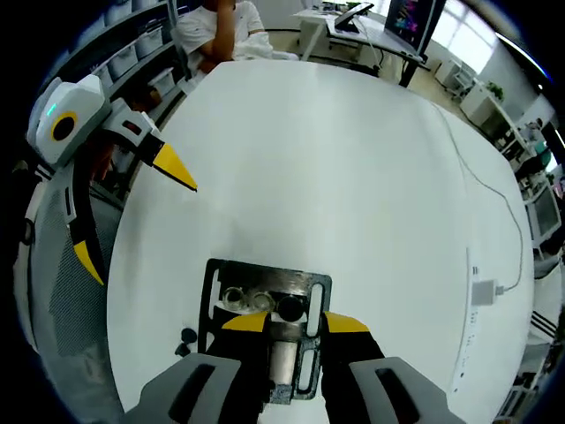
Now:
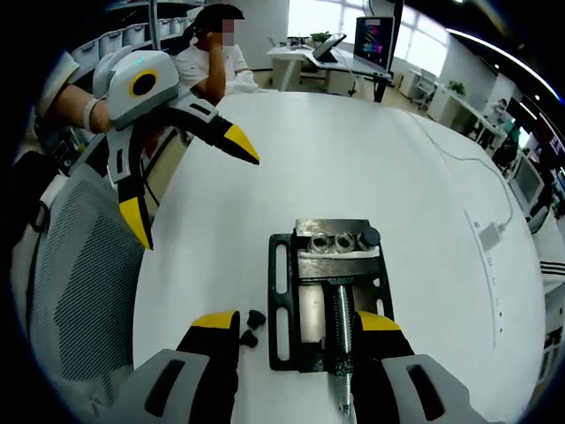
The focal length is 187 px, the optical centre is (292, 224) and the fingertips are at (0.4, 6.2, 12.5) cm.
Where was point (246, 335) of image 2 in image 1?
[181, 347]
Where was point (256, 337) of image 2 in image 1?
[189, 349]
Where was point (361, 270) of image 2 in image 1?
[276, 334]
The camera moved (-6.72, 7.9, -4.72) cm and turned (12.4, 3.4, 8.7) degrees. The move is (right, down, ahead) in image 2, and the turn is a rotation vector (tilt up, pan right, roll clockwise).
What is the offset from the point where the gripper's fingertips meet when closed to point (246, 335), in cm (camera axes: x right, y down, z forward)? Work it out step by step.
Same point in image 1: (181, 347)
Lens distortion: too large to triangulate
Depth by eye ≈ 15.8 cm
Right of the camera ≈ -4.5 cm
Down from the camera ≈ 11.0 cm
From the fingertips = (right, down, depth) − fingertips = (-4.5, 11.0, 15.8) − (0.4, 6.2, 12.5) = (-4.9, 4.8, 3.3) cm
Between the fingers? no
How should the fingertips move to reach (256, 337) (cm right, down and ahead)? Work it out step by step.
Same point in image 1: (189, 349)
Lens distortion: too large to triangulate
Depth by eye ≈ 16.3 cm
Right of the camera ≈ -3.7 cm
Down from the camera ≈ 11.5 cm
From the fingertips = (right, down, depth) − fingertips = (-3.7, 11.5, 16.3) − (0.4, 6.2, 12.5) = (-4.1, 5.3, 3.8) cm
Between the fingers? no
